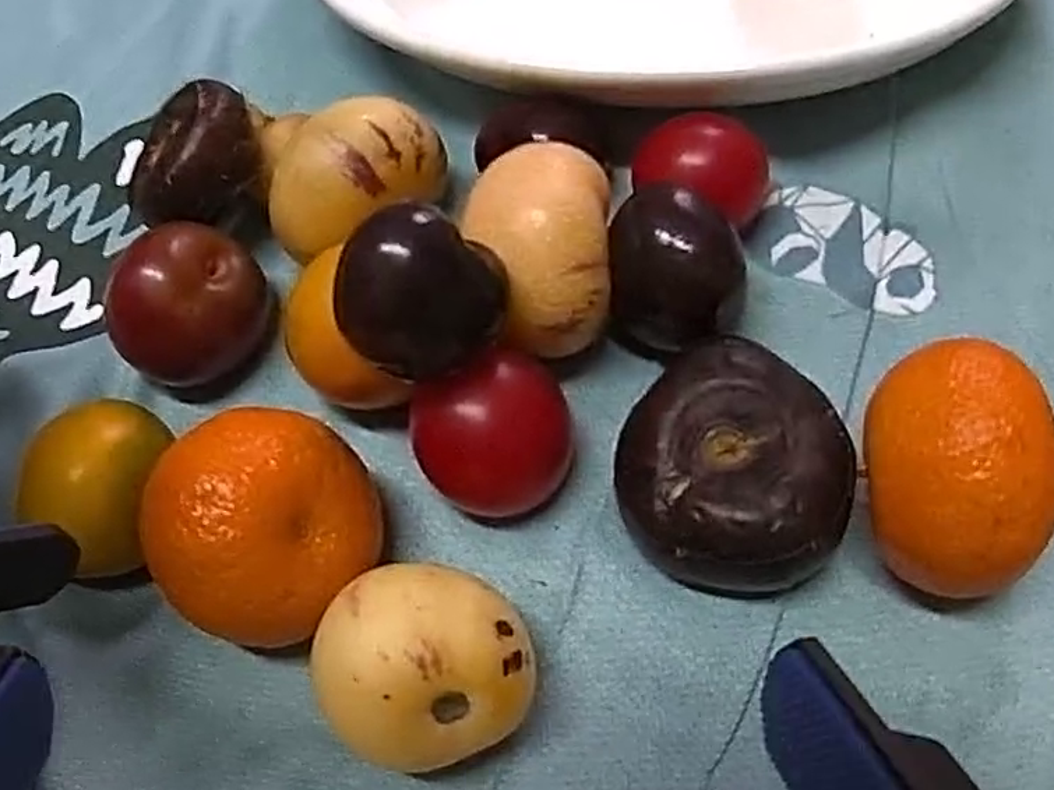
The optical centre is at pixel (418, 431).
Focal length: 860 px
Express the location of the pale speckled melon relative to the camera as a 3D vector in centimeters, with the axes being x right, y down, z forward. 0.2, 4.1, 13.2
